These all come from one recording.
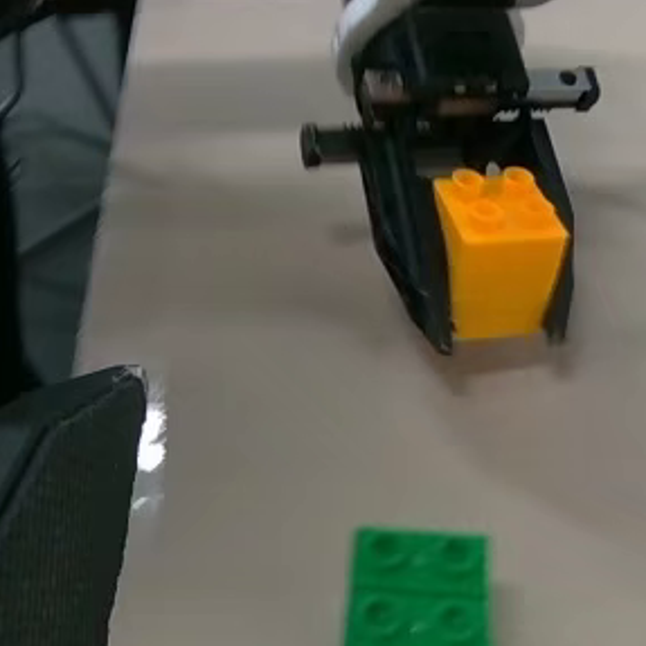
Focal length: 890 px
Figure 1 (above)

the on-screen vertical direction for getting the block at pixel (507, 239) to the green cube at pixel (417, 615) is down
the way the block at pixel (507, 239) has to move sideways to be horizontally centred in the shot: left.
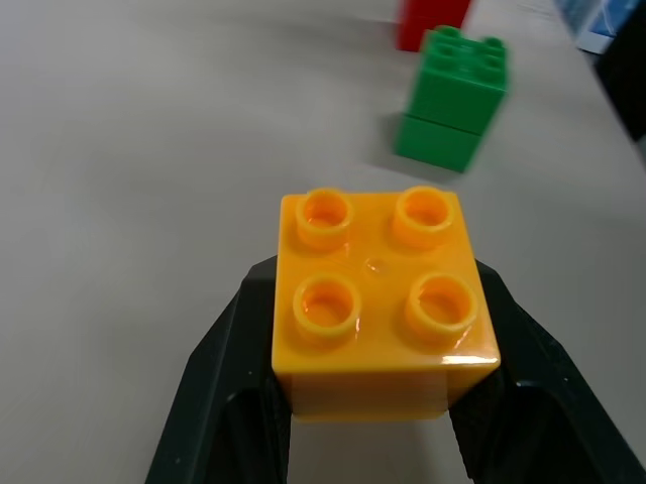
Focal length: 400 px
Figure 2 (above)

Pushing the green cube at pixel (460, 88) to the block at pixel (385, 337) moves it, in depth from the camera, closer
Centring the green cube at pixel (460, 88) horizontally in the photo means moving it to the left.
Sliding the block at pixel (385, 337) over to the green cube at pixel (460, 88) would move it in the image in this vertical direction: up.
